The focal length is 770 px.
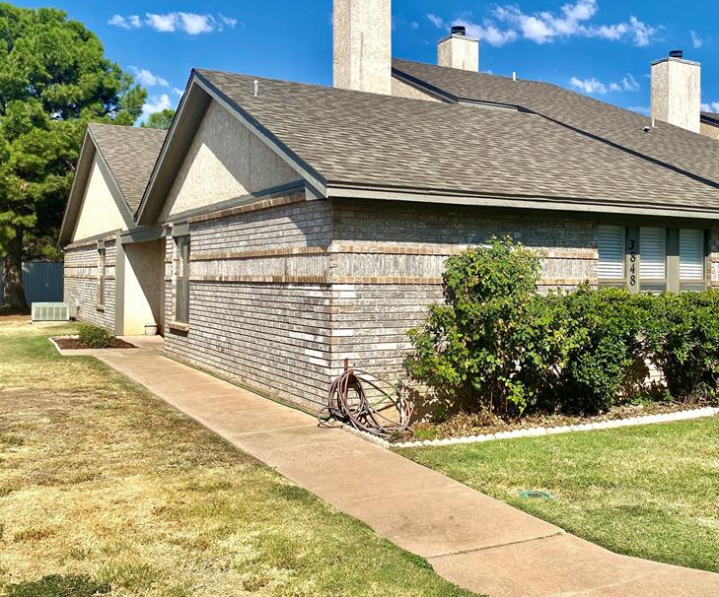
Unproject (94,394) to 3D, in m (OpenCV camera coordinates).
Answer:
(-4.07, 1.47, 11.99)

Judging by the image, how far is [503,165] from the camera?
38.7 ft

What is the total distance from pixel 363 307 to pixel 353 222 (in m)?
1.11

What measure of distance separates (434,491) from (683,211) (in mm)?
7565

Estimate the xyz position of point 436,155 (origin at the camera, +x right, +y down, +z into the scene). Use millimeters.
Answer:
(1161, -2166, 11474)

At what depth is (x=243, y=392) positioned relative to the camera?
477 inches

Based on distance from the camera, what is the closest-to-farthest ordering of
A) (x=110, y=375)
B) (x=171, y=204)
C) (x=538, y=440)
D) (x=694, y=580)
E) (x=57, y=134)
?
(x=694, y=580) < (x=538, y=440) < (x=110, y=375) < (x=171, y=204) < (x=57, y=134)

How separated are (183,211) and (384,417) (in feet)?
28.5

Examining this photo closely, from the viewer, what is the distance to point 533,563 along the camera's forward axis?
5.06 metres

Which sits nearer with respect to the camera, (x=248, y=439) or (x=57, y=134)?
(x=248, y=439)

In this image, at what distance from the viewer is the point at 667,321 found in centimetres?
1014

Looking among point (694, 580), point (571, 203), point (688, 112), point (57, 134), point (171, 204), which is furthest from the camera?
point (57, 134)

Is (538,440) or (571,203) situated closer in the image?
(538,440)

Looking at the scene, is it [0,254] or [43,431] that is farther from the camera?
[0,254]

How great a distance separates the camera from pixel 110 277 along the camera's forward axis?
928 inches

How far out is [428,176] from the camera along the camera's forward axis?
10211 mm

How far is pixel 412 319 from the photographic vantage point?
1018 centimetres

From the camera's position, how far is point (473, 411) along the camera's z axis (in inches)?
389

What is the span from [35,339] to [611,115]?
17.4 m

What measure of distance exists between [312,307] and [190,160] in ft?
23.5

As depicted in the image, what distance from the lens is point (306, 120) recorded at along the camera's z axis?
12.0 m

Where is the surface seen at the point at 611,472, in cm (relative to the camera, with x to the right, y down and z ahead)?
(240, 166, 731)

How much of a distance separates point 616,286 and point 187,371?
790 centimetres
